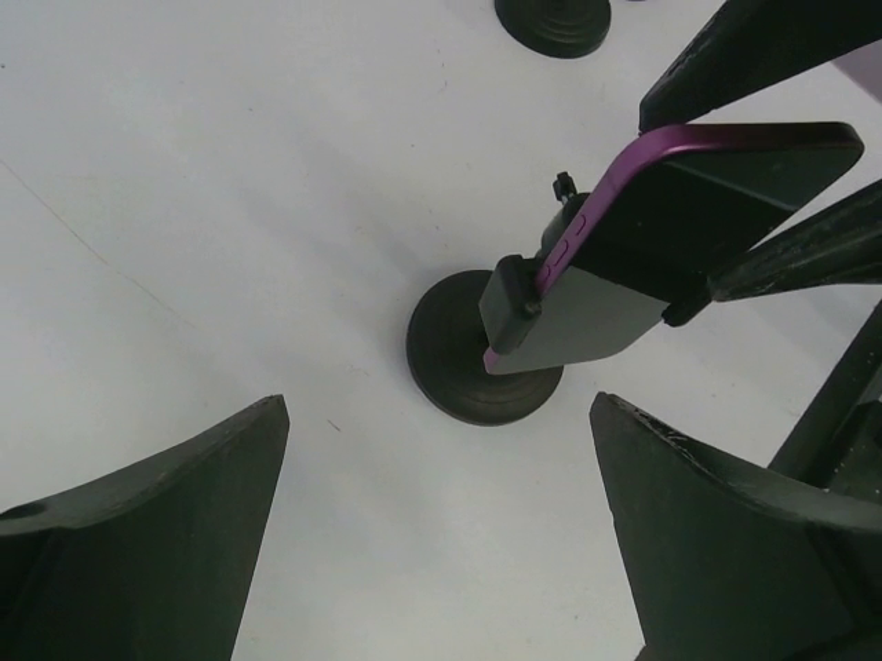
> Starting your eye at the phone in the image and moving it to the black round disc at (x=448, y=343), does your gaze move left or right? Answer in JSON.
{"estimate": "left"}
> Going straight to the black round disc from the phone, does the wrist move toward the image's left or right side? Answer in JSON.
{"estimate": "left"}
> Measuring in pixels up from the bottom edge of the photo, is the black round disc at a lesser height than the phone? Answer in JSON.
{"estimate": "yes"}
